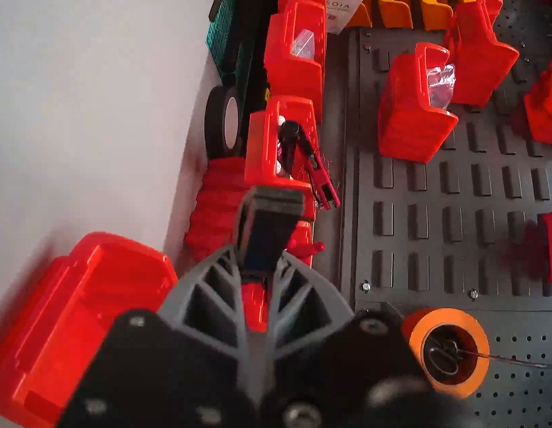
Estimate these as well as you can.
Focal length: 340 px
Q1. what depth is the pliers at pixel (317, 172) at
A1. 14.0 in

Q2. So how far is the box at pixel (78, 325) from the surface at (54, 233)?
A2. 2.8 in

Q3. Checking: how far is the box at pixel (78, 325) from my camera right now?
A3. 8.6 in

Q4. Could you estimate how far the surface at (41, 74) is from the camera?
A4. 6.3 in

